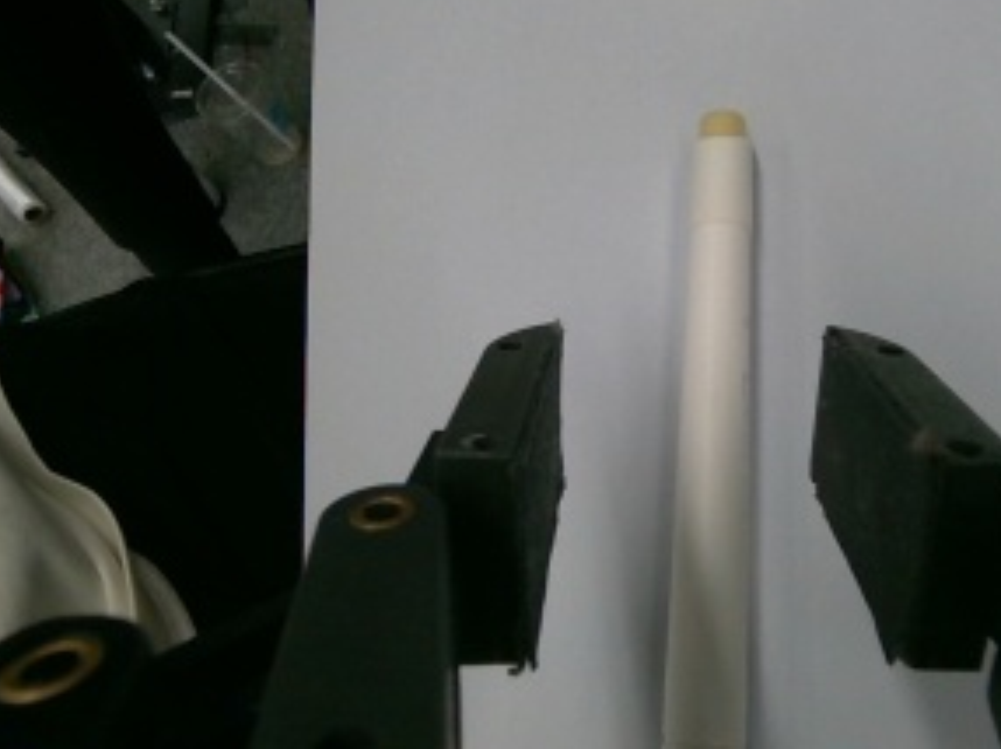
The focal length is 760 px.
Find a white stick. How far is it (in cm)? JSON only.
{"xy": [705, 712], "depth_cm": 11.8}
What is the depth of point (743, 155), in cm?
15.9
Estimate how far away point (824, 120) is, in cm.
17.0
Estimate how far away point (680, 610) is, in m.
0.125
